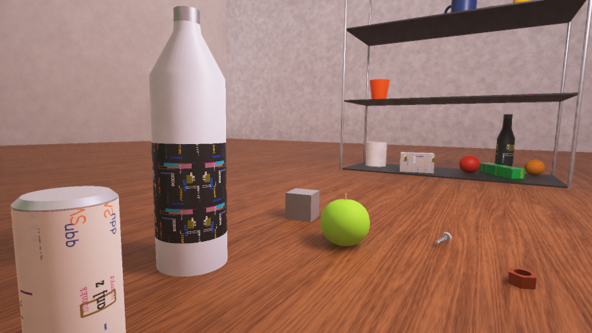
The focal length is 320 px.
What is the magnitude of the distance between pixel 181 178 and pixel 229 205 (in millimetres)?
369

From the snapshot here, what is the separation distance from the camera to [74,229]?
177mm

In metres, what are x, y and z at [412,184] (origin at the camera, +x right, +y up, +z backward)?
(0.373, -0.056, -1.038)

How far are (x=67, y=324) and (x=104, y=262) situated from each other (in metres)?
0.036

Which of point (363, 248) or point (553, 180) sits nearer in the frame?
point (363, 248)

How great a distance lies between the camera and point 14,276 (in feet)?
1.226

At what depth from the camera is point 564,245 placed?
19.68 inches

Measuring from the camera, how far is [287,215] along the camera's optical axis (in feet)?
2.030

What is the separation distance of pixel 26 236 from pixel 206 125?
0.716 feet

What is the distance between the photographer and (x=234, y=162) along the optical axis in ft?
5.147

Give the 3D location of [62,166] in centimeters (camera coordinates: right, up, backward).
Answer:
(-97.8, 0.1, -135.8)

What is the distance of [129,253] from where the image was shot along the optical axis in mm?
446

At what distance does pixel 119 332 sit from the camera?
0.676 ft

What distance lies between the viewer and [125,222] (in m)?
0.583

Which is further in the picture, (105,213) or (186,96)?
(186,96)

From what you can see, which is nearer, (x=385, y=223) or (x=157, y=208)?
(x=157, y=208)

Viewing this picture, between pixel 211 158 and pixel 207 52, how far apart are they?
0.411 feet

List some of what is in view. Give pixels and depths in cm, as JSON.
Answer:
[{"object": "nut", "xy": [522, 278], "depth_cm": 35.9}, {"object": "block", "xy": [302, 205], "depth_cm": 60.5}, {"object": "bottle", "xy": [188, 152], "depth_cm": 36.3}]
